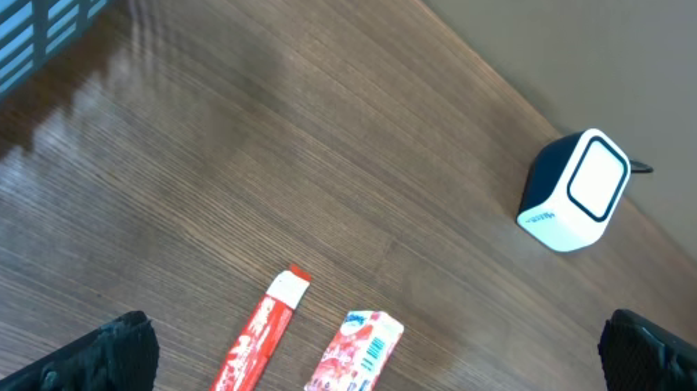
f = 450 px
the long red packet at column 256, row 343–the white barcode scanner at column 578, row 176 distance	14.5 inches
farther object (the long red packet at column 256, row 343 | the white barcode scanner at column 578, row 176)	The white barcode scanner
the white barcode scanner at column 578, row 176 measured width	4.0 inches
